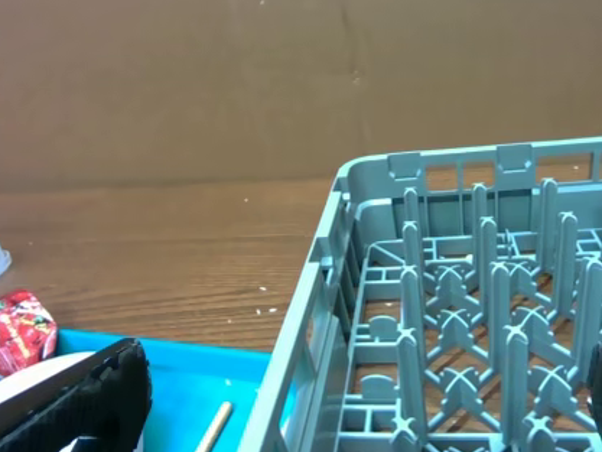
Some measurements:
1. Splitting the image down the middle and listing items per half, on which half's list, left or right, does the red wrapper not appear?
right
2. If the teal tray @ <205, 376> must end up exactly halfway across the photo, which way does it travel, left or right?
right
